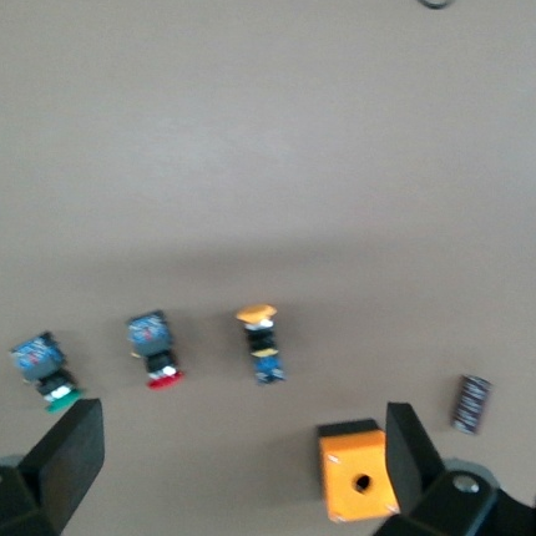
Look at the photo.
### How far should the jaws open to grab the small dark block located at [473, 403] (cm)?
Approximately 3.6 cm.

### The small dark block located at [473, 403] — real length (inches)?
2.6 in or so.

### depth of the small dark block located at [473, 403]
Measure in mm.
Looks like 550 mm.

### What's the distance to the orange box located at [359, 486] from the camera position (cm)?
I'd say 51.3 cm.

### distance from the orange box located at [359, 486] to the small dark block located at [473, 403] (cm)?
I'd say 16.1 cm.

